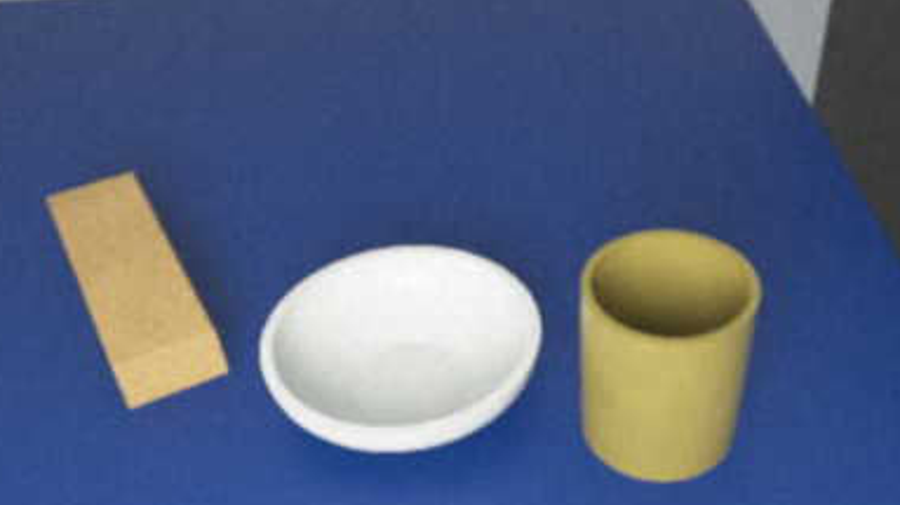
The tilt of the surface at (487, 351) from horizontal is 28 degrees.
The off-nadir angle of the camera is 52 degrees.
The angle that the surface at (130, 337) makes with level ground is 0 degrees.
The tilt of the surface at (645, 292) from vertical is 0 degrees.
